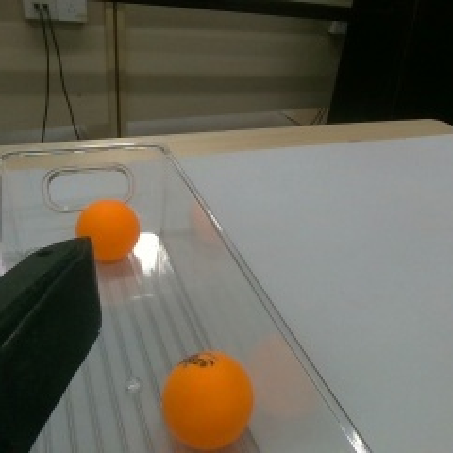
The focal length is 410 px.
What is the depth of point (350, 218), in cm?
36.7
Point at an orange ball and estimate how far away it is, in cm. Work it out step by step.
Position in the image: (206, 408)
Edges: (163, 400), (251, 400)
Apparent span = 251 - 163 = 88 px
Actual span ≈ 3.7 cm
Distance from the camera = focal length × actual span / apparent span = 410 × 3.7 / 88 = 17.2 cm
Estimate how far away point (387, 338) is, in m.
0.26
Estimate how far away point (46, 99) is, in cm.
133.9
